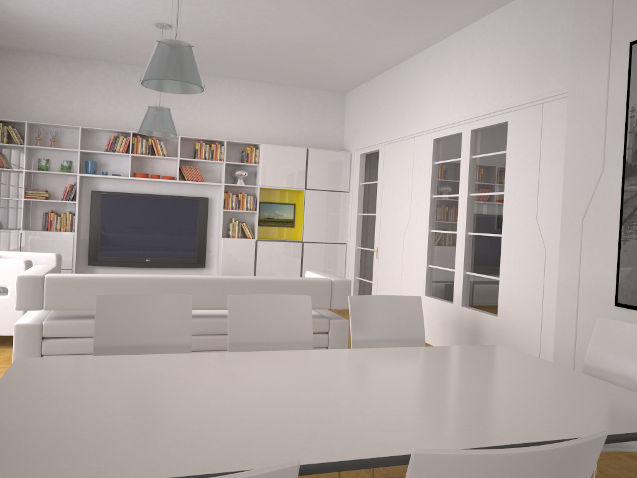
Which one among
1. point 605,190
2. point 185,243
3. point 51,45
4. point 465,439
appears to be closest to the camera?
point 465,439

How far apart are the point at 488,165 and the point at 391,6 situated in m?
1.84

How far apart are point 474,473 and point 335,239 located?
7.75 m

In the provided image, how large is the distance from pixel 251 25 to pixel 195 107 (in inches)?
101

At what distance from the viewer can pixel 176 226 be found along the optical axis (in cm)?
825

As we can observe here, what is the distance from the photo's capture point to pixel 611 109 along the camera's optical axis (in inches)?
151

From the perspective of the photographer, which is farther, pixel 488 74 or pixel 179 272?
pixel 179 272

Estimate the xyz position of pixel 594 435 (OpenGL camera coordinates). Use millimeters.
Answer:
(591, -445, -1181)

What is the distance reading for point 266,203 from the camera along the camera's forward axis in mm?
8750

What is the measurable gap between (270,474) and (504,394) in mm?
1443

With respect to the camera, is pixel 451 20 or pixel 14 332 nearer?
pixel 14 332

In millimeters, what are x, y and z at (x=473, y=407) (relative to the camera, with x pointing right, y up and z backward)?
(550, -637, -1954)

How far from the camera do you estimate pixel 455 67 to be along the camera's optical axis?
19.9 feet

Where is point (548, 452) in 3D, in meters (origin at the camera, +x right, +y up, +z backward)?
(0.46, -0.45, -1.11)

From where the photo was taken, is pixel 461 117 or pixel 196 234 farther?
pixel 196 234

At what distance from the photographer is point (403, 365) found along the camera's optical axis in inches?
97.8

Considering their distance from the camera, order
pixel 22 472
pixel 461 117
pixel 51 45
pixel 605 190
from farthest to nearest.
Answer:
pixel 51 45, pixel 461 117, pixel 605 190, pixel 22 472

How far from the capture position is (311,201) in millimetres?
8678

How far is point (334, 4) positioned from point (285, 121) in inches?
140

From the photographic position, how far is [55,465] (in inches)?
53.2

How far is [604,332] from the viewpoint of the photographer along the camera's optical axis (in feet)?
9.05

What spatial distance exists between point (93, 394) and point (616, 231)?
3406mm

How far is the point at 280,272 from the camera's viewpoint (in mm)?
8545
